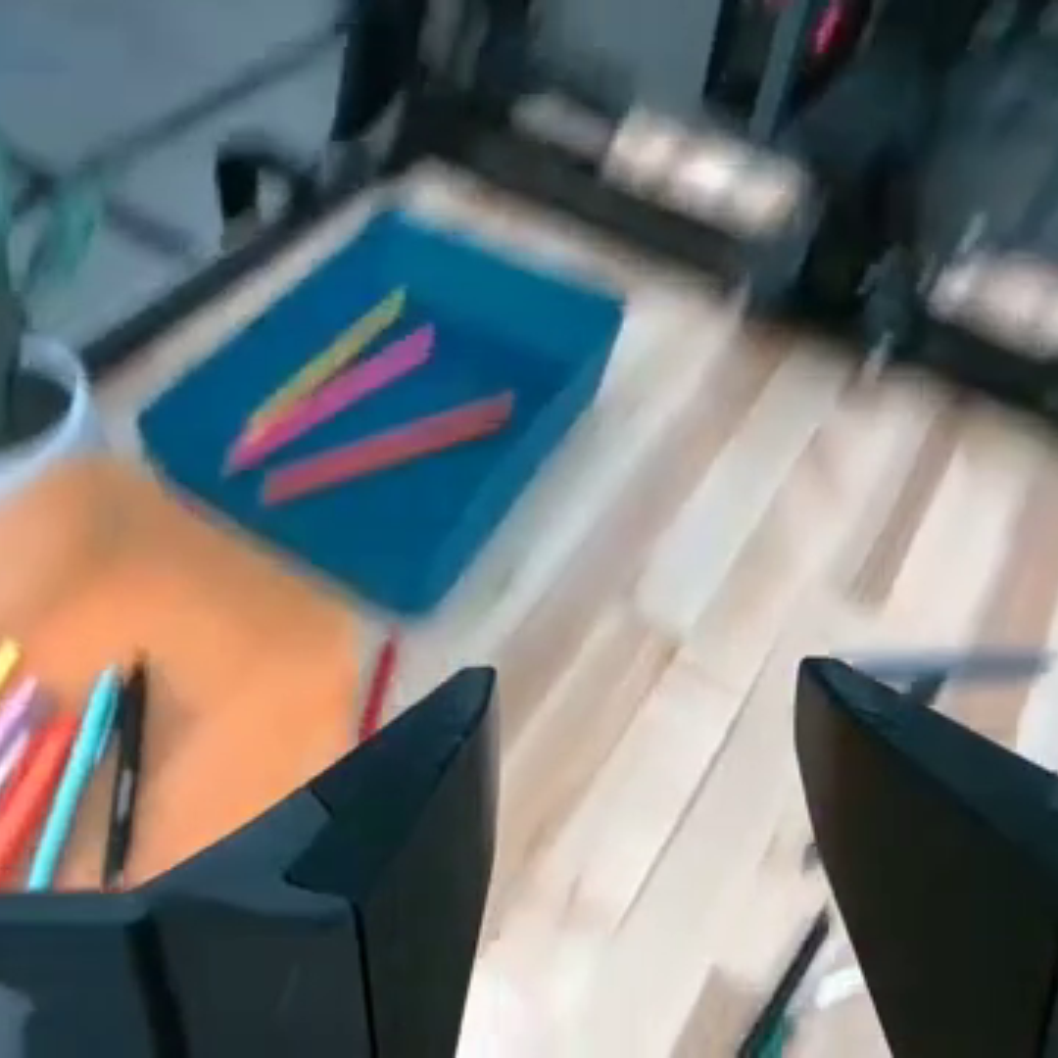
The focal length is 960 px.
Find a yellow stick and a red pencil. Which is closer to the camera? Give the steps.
Yellow stick: at (380, 318), depth ~ 65.6 cm
Red pencil: at (418, 439), depth ~ 59.4 cm
Compare the depths: 59.4 < 65.6
Answer: red pencil
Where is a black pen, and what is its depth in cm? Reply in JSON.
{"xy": [130, 709], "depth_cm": 46.0}
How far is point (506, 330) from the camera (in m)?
0.651
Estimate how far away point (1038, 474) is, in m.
0.635
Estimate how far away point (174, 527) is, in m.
0.503
